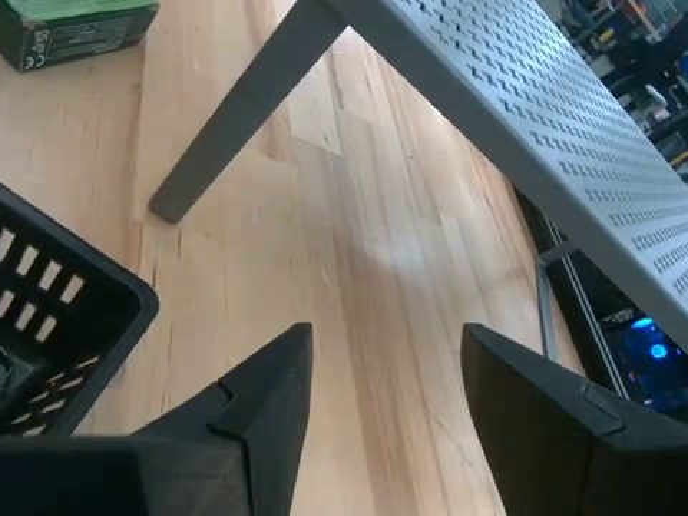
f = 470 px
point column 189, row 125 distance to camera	25 centimetres.
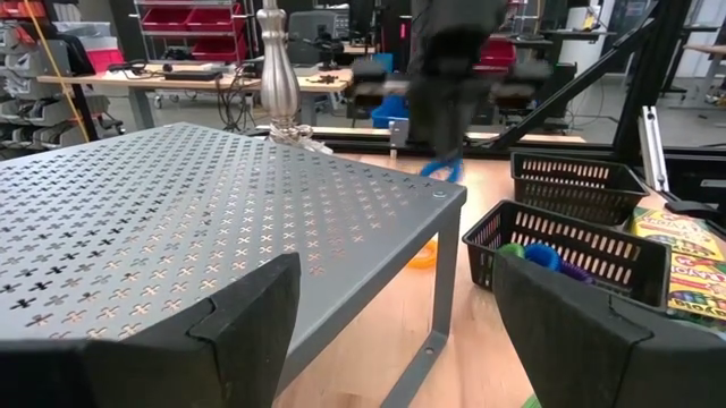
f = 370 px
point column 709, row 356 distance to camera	5 centimetres.
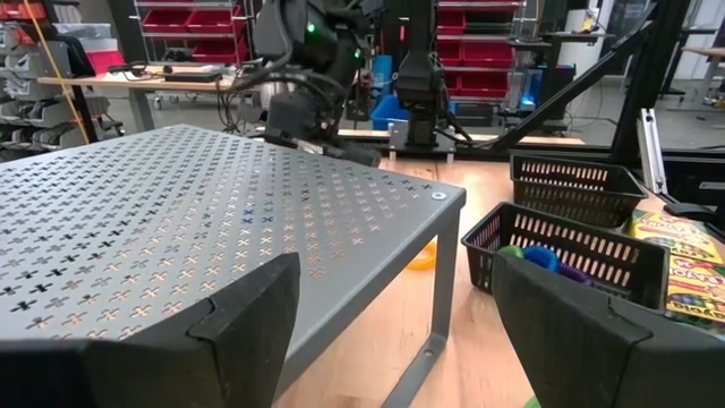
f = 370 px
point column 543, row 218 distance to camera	39 centimetres.
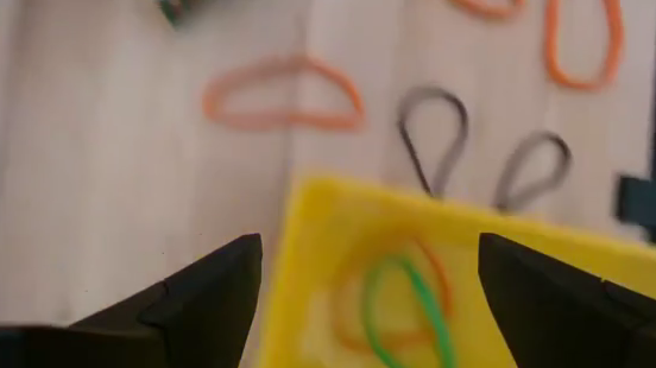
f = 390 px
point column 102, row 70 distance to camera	19 centimetres.
